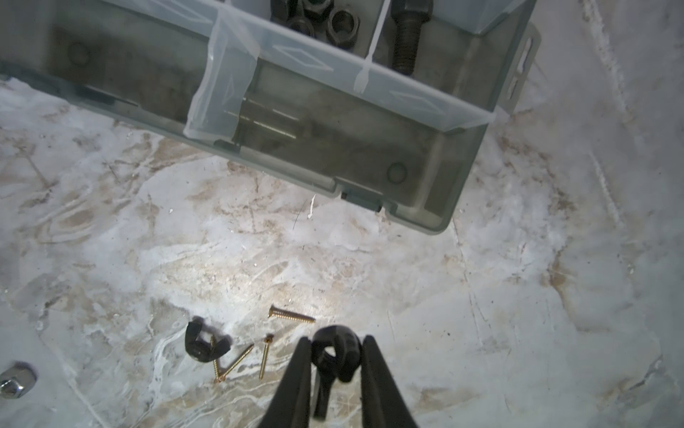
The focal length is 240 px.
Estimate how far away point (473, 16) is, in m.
0.16
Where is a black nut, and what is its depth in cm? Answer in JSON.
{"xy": [343, 21], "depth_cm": 16.2}
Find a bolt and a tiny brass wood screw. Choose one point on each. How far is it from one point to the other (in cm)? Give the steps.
Bolt: at (412, 21), depth: about 15.3 cm
Tiny brass wood screw: at (274, 312), depth: about 20.1 cm
Gap in the image plane: about 21.7 cm
Depth gap = 20.1 - 15.3 = 4.8 cm
Straight-line distance = sqrt(gap in the image plane^2 + depth gap^2) = sqrt(21.7^2 + 4.8^2) = 22.2 cm
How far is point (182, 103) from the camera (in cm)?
17.6
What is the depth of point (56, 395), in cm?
21.4
